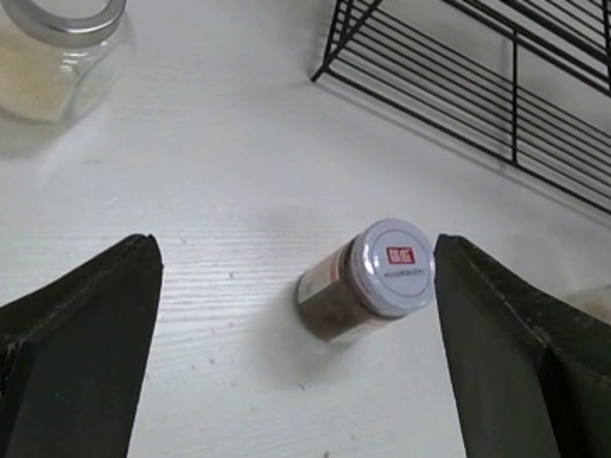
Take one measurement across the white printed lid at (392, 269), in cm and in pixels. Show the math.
Actual size ≈ 6.1 cm
Edge pixels: (392, 220), (392, 316)
Apparent size = 316 - 220 = 96 px
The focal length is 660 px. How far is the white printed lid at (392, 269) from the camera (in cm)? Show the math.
Distance from the camera = focal length · actual size / apparent size = 660 · 6.1 / 96 = 41.9 cm
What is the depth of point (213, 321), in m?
0.442
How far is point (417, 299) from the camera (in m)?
0.410
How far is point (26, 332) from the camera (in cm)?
8.8
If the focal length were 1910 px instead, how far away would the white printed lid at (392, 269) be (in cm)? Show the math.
Distance from the camera = focal length · actual size / apparent size = 1910 · 6.1 / 96 = 121.4 cm
